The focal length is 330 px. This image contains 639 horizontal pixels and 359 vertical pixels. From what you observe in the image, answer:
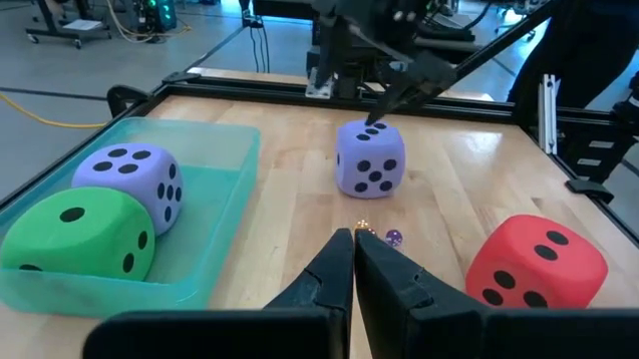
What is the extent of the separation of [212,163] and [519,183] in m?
0.453

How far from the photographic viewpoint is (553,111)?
0.579m

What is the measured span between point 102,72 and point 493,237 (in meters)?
3.584

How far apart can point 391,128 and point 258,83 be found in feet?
1.239

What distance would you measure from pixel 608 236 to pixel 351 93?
46.1 centimetres

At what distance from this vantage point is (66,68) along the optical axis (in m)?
2.996

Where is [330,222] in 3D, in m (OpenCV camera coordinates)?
(0.013, 0.051, 0.387)

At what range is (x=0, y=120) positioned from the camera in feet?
7.061

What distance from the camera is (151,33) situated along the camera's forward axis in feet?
13.205

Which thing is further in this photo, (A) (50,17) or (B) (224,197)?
(A) (50,17)

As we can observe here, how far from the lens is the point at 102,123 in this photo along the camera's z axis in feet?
7.257

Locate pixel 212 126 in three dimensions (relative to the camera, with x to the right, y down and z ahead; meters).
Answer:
(-0.144, -0.070, 0.436)

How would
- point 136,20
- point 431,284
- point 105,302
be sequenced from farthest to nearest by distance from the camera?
point 136,20 → point 105,302 → point 431,284

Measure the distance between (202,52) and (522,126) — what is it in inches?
145.24

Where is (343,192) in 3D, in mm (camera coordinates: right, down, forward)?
(32, 17, 437)

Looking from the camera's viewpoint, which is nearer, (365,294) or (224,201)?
(365,294)

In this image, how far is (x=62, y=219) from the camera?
9.89 inches

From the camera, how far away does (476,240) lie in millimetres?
377

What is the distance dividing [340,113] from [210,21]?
16.797ft

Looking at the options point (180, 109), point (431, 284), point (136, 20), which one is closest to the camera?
point (431, 284)

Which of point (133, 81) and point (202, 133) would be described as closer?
point (202, 133)

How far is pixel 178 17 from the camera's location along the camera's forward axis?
4846mm

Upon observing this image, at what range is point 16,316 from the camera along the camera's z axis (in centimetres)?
26.8
